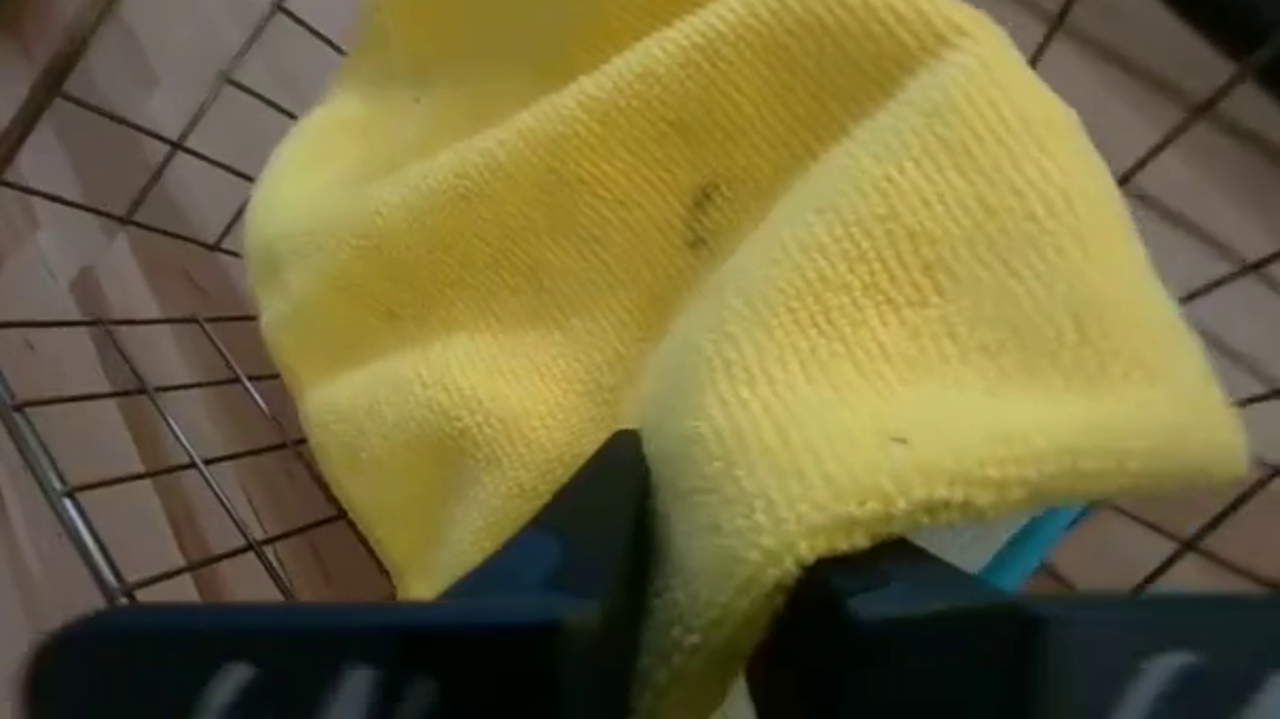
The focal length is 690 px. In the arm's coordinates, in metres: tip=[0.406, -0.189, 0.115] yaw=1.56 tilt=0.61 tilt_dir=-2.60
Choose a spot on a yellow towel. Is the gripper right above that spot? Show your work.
Yellow towel: at (722, 457)
Going straight down, the gripper lands at: (775, 452)
Error right in the image ≈ 0.014 m (measured parallel to the ground, though from here the point appears left of the landing spot)
Error up in the image ≈ 0.000 m
Image right, in the arm's axes = (cos(yaw), sin(yaw)) = (cos(1.56), sin(1.56)) = (0.011, 1.000)
Image up, in the arm's axes = (-sin(yaw), cos(yaw)) = (-1.000, 0.011)
Move = error right · image right + error up · image up = 0.014 · (0.011, 1.000) + 0.000 · (-1.000, 0.011) = (0.000, 0.014) m
New position = tip + move = (0.406, -0.189) + (0.000, 0.014) = (0.406, -0.175) m
Distance to move = √(0.000² + 0.014²) = 0.014 m
Lined up (within 0.02 m)? 0.014 < 0.02, so yes
